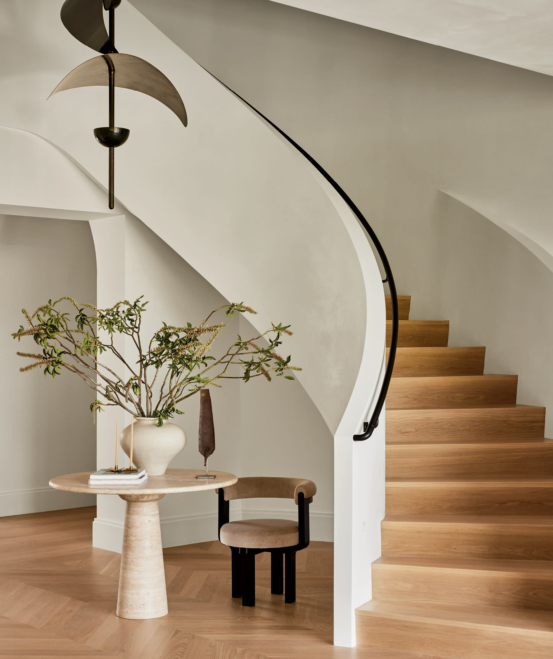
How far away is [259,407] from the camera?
6.25m

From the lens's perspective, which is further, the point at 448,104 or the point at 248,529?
the point at 448,104

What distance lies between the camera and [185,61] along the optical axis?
16.8ft

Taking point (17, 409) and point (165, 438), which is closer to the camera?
point (165, 438)

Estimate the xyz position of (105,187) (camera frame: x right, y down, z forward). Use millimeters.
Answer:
(-1311, -1083, 5359)

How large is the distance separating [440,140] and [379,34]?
1254mm

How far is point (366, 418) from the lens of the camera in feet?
12.6

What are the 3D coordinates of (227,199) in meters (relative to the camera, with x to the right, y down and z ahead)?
(-0.35, -0.91, 4.94)

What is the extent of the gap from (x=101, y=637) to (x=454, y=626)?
1.83 m

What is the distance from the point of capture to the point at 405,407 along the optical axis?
16.4 ft

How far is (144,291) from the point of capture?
5629mm

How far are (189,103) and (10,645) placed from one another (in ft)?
12.0

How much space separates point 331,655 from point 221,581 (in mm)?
1459

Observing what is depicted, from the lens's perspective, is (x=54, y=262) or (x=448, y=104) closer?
(x=448, y=104)

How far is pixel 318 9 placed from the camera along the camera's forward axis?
3627 mm

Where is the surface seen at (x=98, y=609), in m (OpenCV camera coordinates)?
(-1.06, 1.67, 4.16)

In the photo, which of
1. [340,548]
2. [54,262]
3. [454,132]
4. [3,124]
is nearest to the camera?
[340,548]

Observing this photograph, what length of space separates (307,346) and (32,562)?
106 inches

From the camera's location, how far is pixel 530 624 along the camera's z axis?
3.38 meters

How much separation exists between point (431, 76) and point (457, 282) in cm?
188

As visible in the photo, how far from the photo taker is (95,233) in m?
5.71

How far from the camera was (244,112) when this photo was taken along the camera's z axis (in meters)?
4.87

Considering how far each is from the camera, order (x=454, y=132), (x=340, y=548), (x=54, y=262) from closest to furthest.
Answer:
1. (x=340, y=548)
2. (x=454, y=132)
3. (x=54, y=262)
